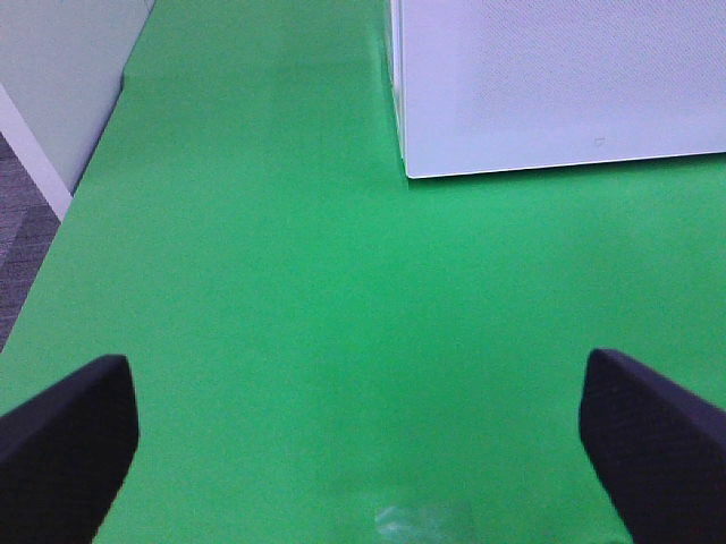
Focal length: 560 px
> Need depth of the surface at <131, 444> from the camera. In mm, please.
About 119 millimeters.
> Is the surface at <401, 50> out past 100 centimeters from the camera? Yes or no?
No.
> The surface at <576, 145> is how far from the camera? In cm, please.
About 53.6 centimeters.
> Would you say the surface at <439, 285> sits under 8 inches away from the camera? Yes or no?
No.
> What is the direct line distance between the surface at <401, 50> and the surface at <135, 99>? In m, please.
About 0.426 meters.
